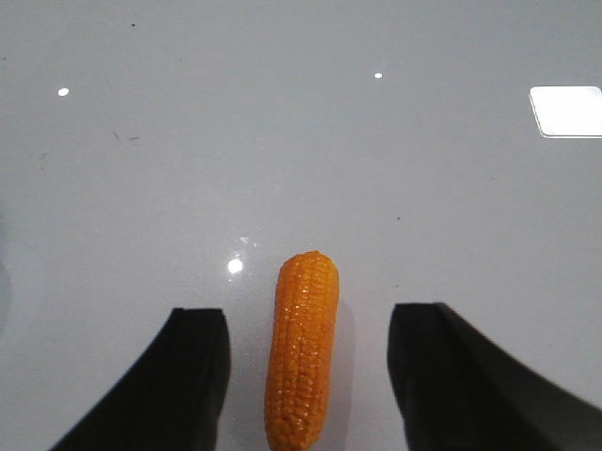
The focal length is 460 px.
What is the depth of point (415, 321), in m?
0.101
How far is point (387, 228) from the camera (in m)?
0.388
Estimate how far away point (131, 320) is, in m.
0.354
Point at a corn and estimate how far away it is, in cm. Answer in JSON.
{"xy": [297, 387], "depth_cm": 27.7}
